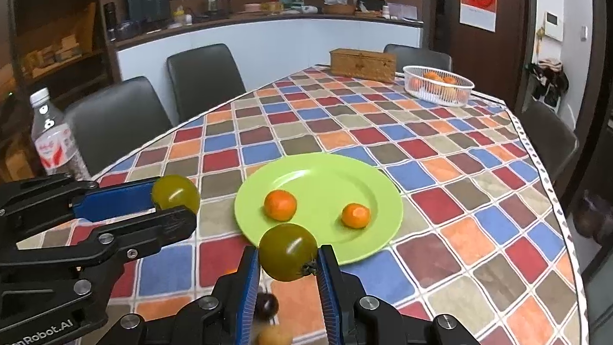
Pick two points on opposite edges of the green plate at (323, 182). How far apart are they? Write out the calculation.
Actual size: about 21.7 cm
Opposite edges: (240, 187), (400, 223)
Apparent size = sqrt((400 - 240)^2 + (223 - 187)^2) = 164 px
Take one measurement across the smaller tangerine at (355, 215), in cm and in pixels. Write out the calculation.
Actual size: about 3.5 cm
Opposite edges: (341, 212), (370, 219)
Apparent size = sqrt((370 - 341)^2 + (219 - 212)^2) = 30 px
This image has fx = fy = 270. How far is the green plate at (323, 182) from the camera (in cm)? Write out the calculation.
Distance = focal length * actual size / apparent size = 270 * 21.7 / 164 = 35.7 cm
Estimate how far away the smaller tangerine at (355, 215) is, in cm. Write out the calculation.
Distance = focal length * actual size / apparent size = 270 * 3.5 / 30 = 31.5 cm
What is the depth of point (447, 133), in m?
0.539
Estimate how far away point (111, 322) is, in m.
0.210
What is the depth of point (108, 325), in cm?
20.7
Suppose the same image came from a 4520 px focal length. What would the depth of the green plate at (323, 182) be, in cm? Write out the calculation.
Distance = focal length * actual size / apparent size = 4520 * 21.7 / 164 = 598.1 cm
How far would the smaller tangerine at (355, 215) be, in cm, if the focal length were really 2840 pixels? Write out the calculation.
Distance = focal length * actual size / apparent size = 2840 * 3.5 / 30 = 331.3 cm
